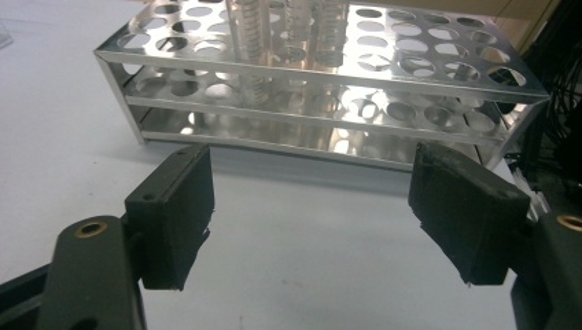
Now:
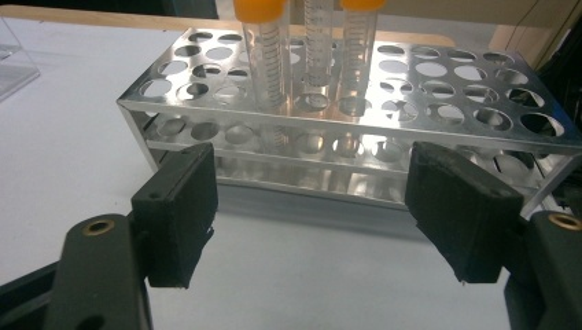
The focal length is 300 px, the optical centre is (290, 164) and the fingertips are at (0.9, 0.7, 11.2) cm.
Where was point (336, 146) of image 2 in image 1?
[317, 98]
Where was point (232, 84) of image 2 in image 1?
[212, 38]
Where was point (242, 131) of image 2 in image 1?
[222, 88]
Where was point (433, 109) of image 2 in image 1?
[406, 62]
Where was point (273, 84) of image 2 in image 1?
[253, 39]
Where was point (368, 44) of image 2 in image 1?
[345, 8]
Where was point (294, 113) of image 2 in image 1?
[275, 64]
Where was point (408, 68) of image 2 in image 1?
[384, 27]
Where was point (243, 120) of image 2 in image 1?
[223, 72]
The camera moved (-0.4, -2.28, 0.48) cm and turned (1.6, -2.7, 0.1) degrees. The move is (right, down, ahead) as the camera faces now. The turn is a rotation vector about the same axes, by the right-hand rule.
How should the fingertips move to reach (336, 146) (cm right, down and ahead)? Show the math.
Match in image 1: (317, 98)
Lens distortion: small
With the camera's turn undone = (317, 98) rotated by (-1.6, 2.7, -0.1) degrees = (331, 106)
Shift in y = 106 - 146 = -40 px
Pixels from centre = 106 - 164 = -58 px
Depth = (focal length × move down - pixels from centre × move ahead) / shift = (300 × (-2.28) - (-58) × 0.48) / (-40) = (-684 - (-27.84)) / (-40) = -656.16 / (-40) = 16.4 cm
Right of the camera = (x - centre x) × depth / focal length = (336 - 290) × 16.4 / 300 = 2.5 cm
Down from the camera = (y - centre y) × depth / focal length = (146 - 164) × 16.4 / 300 = -1.0 cm
From the fingertips = (right, down, depth) - fingertips = (2.5, -1.0, 16.4) - (0.9, 0.7, 11.2) = (1.6, -1.7, 5.2) cm
Would the fingertips close on that exact spot? no
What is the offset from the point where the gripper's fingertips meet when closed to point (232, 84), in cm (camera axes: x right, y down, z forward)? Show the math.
Match in image 1: (212, 38)
Lens distortion: small
With the camera's turn undone = (212, 38) rotated by (-1.6, 2.7, -0.1) degrees = (227, 49)
Shift in y = 49 - 84 = -35 px
Pixels from centre = 49 - 164 = -115 px
Depth = (focal length × move down - pixels from centre × move ahead) / shift = (300 × (-2.28) - (-115) × 0.48) / (-35) = (-684 - (-55.2)) / (-35) = -628.8 / (-35) = 18.0 cm
Right of the camera = (x - centre x) × depth / focal length = (232 - 290) × 18.0 / 300 = -3.5 cm
Down from the camera = (y - centre y) × depth / focal length = (84 - 164) × 18.0 / 300 = -4.8 cm
From the fingertips = (right, down, depth) - fingertips = (-3.5, -4.8, 18.0) - (0.9, 0.7, 11.2) = (-4.4, -5.5, 6.8) cm
Would the fingertips close on that exact spot? no
